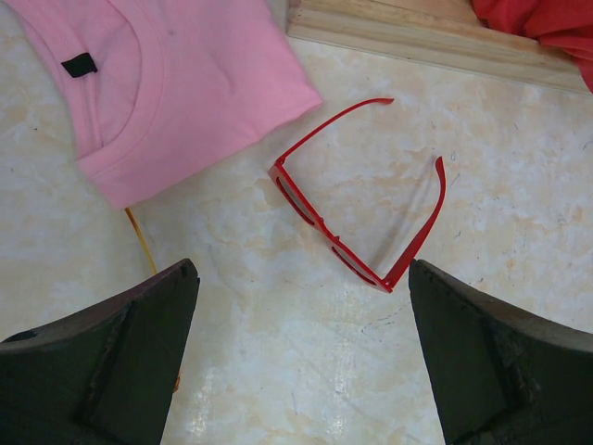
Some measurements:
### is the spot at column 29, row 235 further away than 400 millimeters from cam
no

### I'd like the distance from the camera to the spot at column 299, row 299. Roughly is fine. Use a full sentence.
The picture puts the spot at column 299, row 299 at a depth of 322 millimeters.

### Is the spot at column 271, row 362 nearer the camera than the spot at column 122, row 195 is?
no

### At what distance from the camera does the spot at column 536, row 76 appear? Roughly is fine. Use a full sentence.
The distance between the lens and the spot at column 536, row 76 is 384 millimeters.

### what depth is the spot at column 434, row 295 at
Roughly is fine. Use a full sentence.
The distance between the lens and the spot at column 434, row 295 is 121 millimeters.

